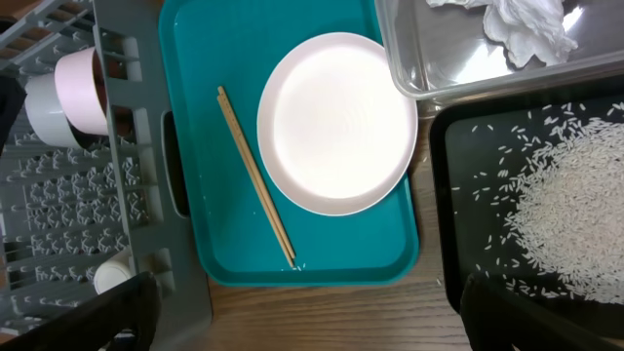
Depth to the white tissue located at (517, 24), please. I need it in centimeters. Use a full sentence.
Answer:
From where the picture was taken, the white tissue located at (517, 24) is about 23.5 cm away.
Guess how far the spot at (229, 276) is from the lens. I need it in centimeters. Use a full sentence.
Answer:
The spot at (229, 276) appears at a camera distance of 43.5 cm.
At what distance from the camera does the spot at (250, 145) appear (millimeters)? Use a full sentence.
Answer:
The distance between the lens and the spot at (250, 145) is 406 mm.
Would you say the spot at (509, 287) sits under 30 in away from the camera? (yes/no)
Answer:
Yes
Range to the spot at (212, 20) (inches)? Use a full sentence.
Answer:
The distance between the lens and the spot at (212, 20) is 16.5 in.
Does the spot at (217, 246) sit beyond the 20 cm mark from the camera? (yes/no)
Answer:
Yes
